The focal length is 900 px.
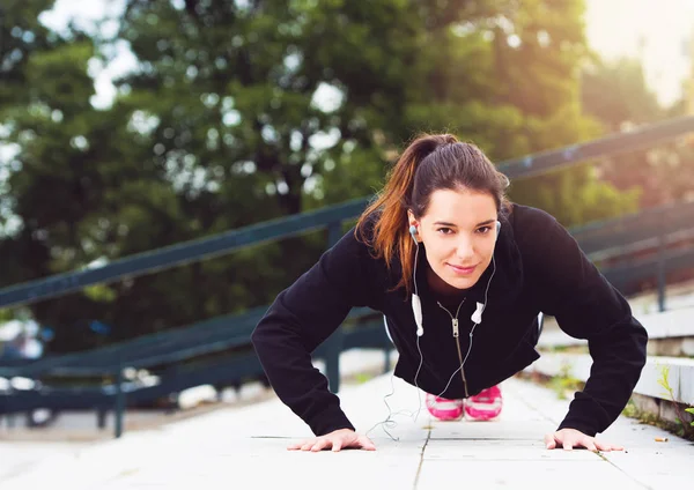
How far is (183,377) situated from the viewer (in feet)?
29.7

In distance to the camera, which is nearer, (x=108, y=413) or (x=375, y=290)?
(x=375, y=290)

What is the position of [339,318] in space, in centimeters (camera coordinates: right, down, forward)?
(-2, 23, 283)

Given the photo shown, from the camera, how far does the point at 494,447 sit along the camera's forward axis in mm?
2654

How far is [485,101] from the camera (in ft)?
51.5

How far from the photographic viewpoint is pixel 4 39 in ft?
53.9

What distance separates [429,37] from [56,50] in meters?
6.42

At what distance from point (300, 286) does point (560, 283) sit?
785 millimetres

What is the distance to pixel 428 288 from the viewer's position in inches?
109

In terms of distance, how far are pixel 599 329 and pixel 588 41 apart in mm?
14862

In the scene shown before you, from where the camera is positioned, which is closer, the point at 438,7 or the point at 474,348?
the point at 474,348

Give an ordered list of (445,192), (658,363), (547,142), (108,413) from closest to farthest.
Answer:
(445,192) → (658,363) → (108,413) → (547,142)

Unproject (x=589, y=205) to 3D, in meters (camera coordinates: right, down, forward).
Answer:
(4.20, -0.69, 15.69)

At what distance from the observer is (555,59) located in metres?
16.1

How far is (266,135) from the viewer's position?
15164 mm

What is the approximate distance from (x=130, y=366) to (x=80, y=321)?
351 inches

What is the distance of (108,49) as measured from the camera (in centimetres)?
1678

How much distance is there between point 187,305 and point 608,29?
52.4ft

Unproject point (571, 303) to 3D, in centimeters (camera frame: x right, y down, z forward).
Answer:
(66, 17, 266)

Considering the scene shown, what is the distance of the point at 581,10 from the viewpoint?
53.7ft

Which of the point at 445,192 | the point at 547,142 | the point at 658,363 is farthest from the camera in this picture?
the point at 547,142

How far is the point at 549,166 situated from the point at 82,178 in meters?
11.8
